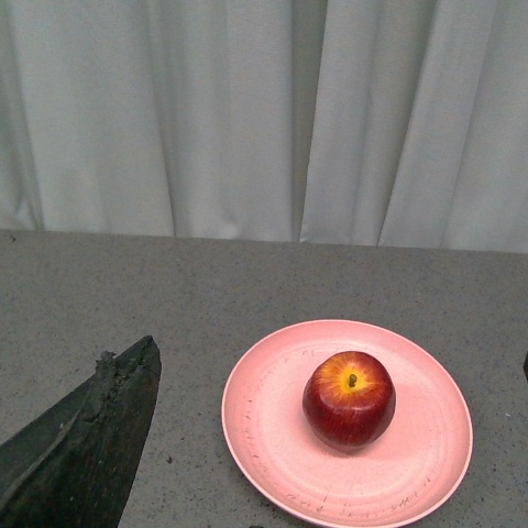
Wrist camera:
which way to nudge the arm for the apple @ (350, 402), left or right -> Right, judging by the image.
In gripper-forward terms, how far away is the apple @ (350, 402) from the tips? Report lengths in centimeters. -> Around 17 cm forward.
